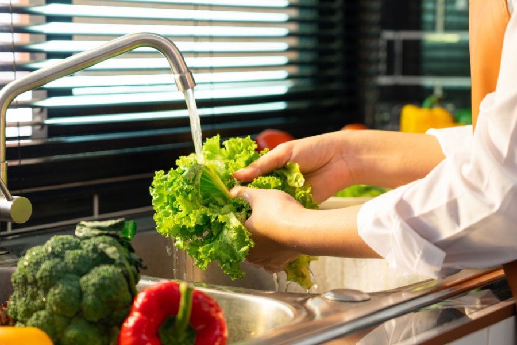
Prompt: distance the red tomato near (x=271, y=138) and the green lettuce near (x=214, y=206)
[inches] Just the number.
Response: 18.6

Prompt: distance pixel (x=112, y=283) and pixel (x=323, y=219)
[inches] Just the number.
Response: 11.1

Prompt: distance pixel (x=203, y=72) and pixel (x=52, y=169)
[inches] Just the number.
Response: 16.5

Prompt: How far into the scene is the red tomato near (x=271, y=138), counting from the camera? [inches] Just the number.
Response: 70.9

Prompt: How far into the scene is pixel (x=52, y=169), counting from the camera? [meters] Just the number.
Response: 1.552

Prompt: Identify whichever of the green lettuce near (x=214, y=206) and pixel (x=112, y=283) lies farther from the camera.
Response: green lettuce near (x=214, y=206)

